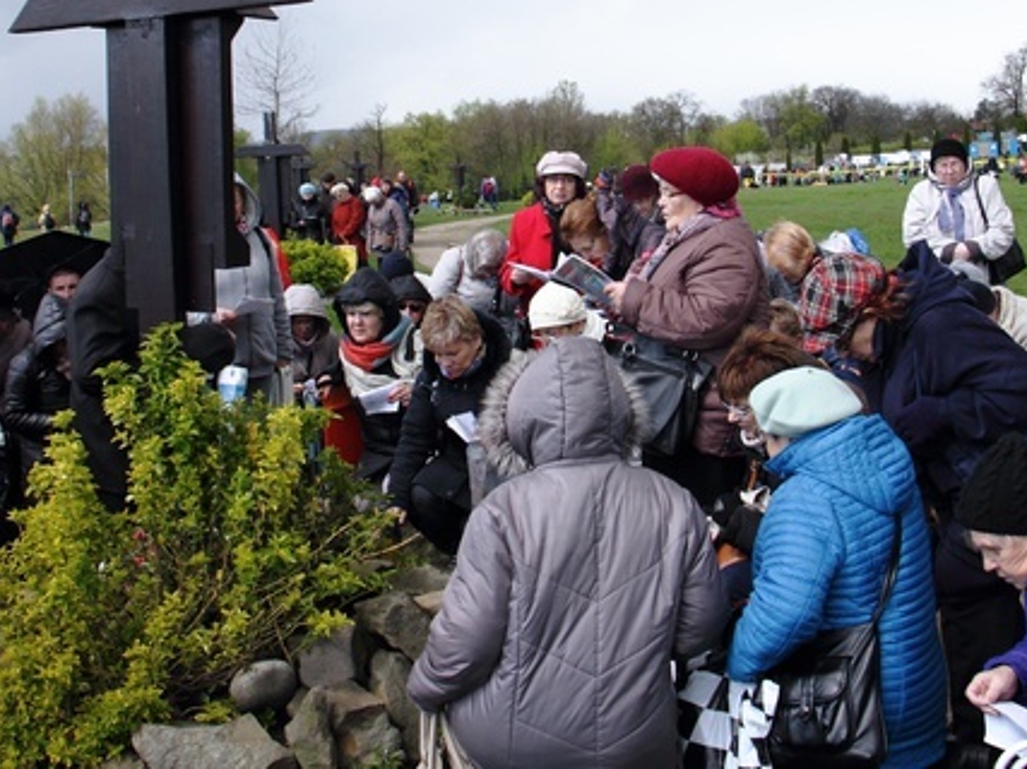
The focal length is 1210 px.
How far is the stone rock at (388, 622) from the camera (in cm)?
391.8
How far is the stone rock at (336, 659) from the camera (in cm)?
377.9
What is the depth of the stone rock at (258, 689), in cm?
364.1
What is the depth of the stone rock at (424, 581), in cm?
425.6
